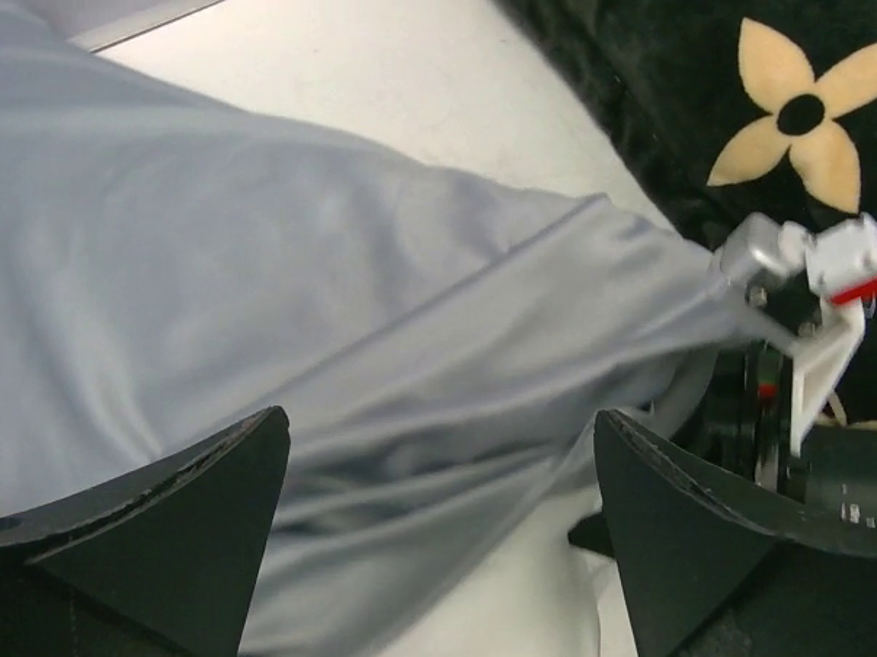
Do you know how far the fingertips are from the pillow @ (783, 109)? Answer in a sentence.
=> Right now, the pillow @ (783, 109) is 15.9 inches from the gripper tips.
